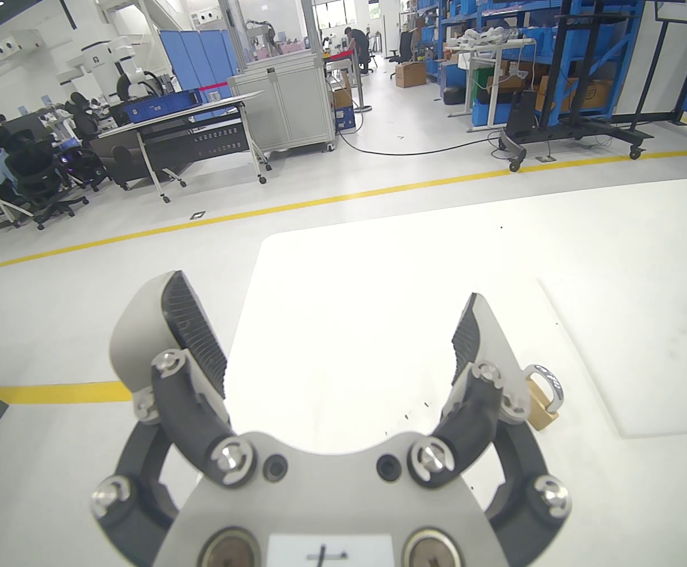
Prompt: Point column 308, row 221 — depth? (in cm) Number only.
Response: 198.0

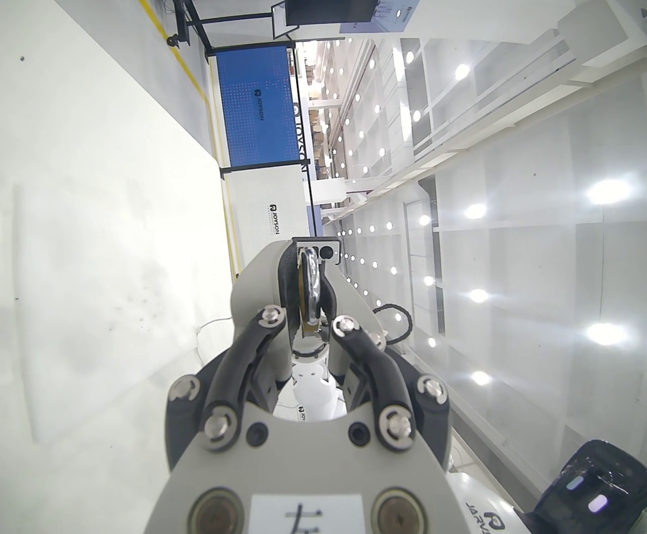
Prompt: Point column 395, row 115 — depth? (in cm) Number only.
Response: 570.6

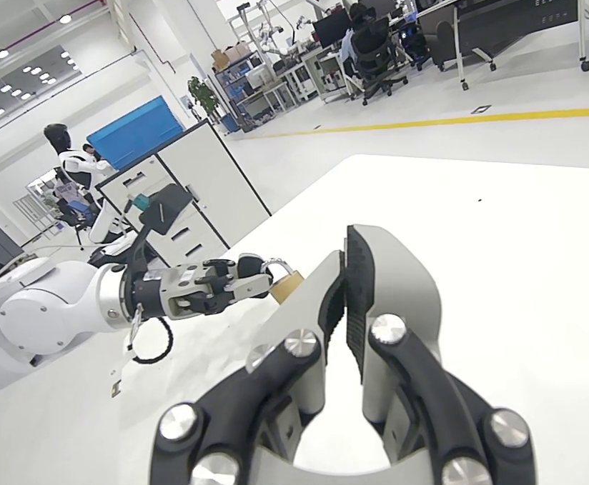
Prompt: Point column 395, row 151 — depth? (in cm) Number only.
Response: 267.9

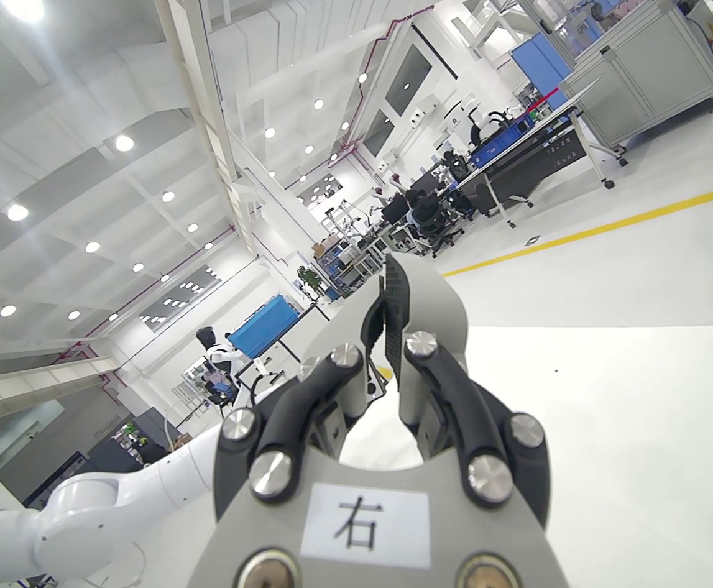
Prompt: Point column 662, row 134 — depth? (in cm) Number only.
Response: 202.6

